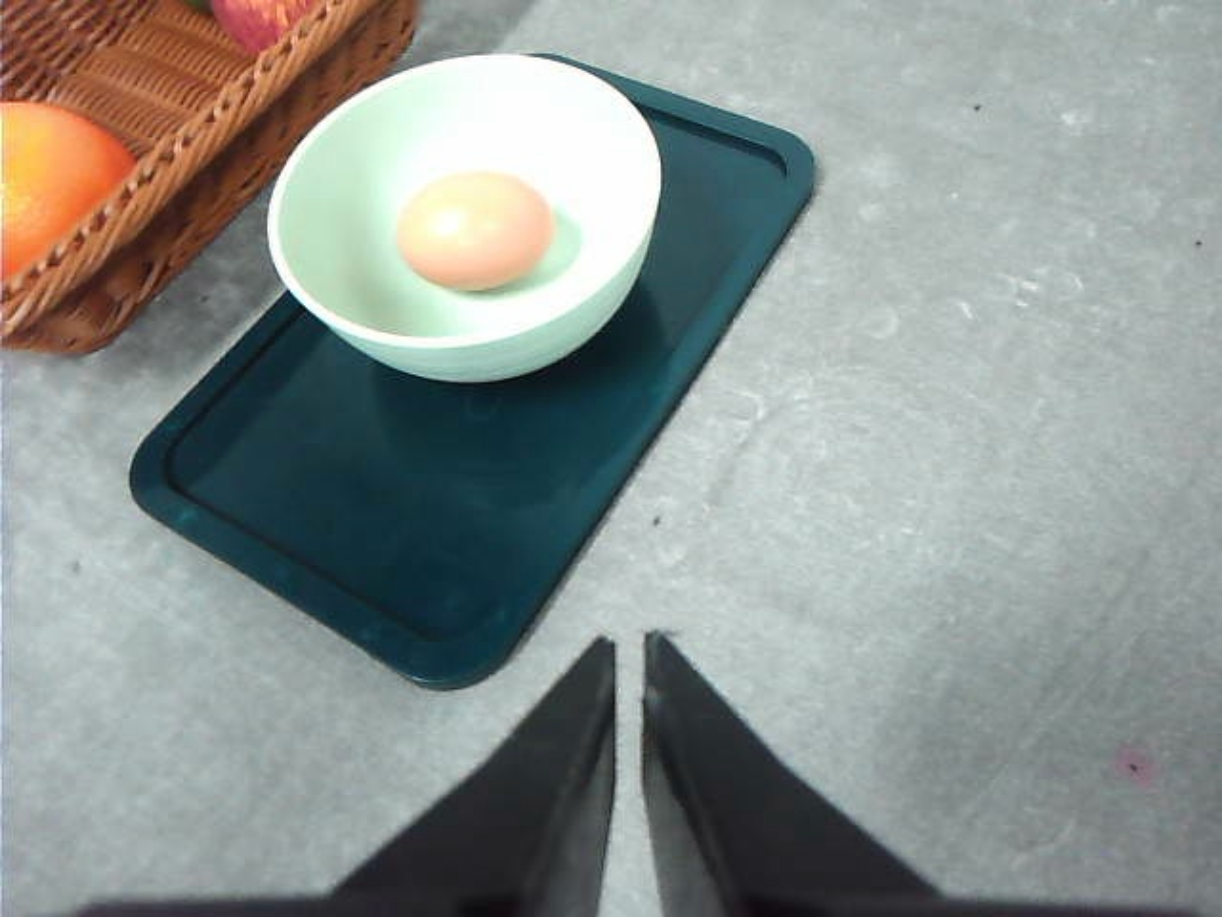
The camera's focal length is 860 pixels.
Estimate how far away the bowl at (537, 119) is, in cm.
29.7
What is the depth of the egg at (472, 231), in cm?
31.8
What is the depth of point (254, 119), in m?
0.339
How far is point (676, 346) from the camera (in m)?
0.328
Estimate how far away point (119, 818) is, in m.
0.265
